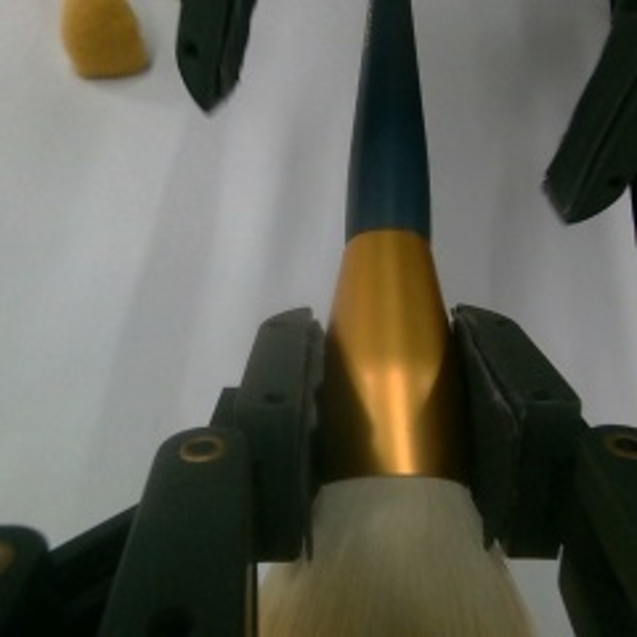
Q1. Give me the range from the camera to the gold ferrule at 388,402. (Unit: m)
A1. 0.079

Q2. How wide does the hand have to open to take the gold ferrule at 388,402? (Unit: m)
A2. 0.019

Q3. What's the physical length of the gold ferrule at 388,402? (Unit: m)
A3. 0.036

